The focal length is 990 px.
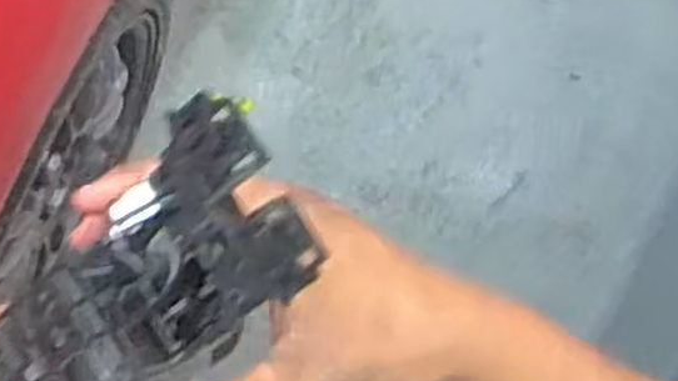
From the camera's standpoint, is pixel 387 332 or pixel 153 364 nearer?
pixel 153 364

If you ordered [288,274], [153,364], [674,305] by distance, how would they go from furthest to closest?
1. [674,305]
2. [153,364]
3. [288,274]

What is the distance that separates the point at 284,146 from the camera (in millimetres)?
1548

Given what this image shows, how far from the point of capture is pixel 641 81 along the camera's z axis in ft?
5.34

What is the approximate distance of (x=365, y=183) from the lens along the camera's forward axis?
1569 millimetres

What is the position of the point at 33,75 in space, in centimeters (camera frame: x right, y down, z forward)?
(-32.6, -12.5, 103.8)

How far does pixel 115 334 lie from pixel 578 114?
1346 millimetres

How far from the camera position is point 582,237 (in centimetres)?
156.2

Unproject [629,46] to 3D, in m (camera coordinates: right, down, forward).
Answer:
(0.426, -0.211, 1.632)

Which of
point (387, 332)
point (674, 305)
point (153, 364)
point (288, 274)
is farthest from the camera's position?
point (674, 305)

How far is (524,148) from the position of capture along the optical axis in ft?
5.22

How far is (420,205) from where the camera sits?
1578 mm

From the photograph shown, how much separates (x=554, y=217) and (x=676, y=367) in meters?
0.28

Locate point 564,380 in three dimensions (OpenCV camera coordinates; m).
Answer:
(0.087, 0.076, 0.409)

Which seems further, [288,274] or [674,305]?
[674,305]

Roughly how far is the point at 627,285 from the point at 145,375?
4.284ft

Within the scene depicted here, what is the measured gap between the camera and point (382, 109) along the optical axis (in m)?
1.56

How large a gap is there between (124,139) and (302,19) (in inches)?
14.05

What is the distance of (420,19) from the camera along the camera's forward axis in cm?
158.4

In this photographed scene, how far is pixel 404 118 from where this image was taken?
5.135 feet

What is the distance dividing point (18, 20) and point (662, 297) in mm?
1021

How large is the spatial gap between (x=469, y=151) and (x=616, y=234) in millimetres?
244
